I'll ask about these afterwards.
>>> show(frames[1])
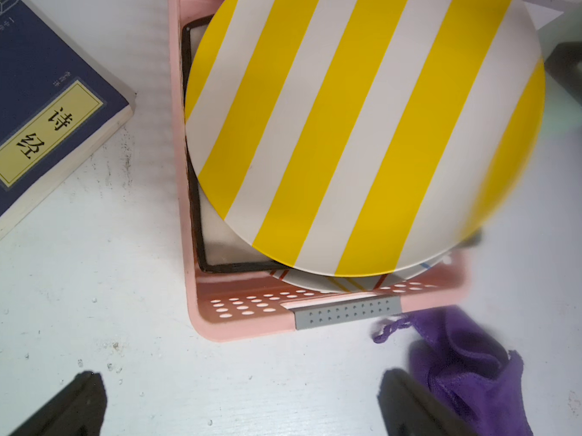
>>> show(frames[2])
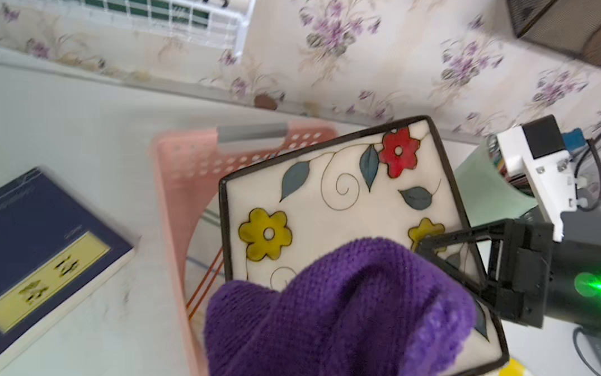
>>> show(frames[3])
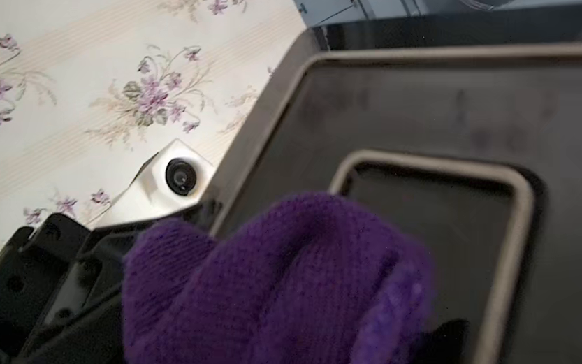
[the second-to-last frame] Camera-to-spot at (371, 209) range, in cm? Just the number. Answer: 32.5
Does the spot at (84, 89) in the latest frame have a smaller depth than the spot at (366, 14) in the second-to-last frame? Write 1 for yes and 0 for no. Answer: 0
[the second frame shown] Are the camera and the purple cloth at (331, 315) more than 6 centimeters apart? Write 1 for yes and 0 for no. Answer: 1
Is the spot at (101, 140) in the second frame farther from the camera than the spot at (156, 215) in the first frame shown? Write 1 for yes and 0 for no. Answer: 1
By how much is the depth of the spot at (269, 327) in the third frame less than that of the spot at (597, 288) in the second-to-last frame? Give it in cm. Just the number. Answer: 12.5
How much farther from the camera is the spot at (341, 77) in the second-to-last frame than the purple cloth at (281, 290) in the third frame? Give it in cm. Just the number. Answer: 50.6
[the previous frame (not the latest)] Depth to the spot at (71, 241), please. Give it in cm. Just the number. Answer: 41.5
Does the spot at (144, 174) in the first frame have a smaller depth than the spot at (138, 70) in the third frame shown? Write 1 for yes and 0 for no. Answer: 1
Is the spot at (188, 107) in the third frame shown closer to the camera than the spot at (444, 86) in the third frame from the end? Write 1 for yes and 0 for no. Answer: 0
